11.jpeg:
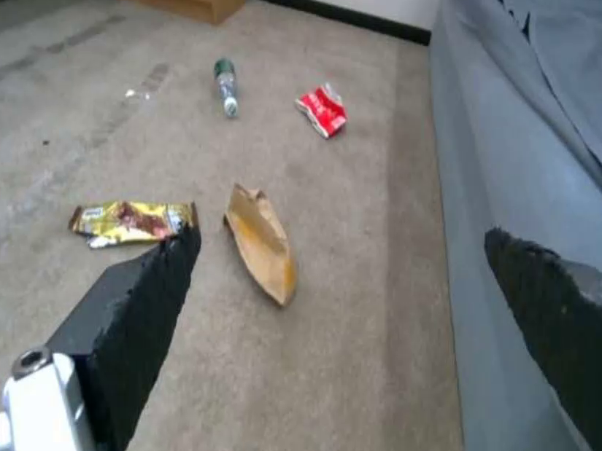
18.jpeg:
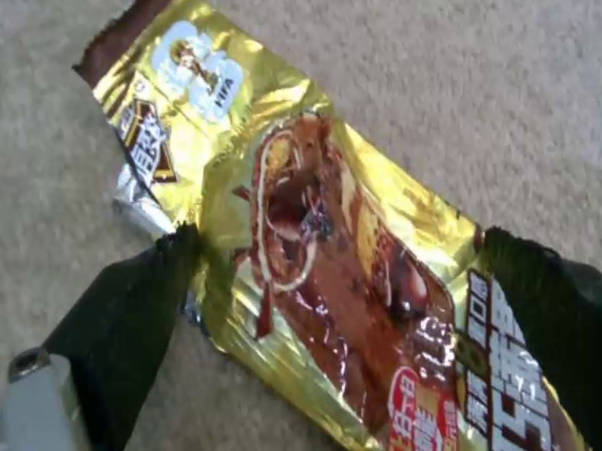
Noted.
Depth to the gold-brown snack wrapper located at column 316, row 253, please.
11.7 cm
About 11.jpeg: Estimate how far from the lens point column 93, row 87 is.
91.7 cm
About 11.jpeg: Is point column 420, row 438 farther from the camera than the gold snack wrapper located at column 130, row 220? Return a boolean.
False
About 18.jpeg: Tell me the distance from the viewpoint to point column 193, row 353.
11.6 cm
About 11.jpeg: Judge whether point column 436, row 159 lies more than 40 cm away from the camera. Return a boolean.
True
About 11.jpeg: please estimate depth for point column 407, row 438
43.9 cm
